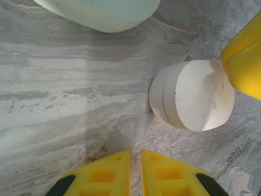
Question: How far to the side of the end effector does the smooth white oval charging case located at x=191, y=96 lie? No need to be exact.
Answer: Something like 3 centimetres right.

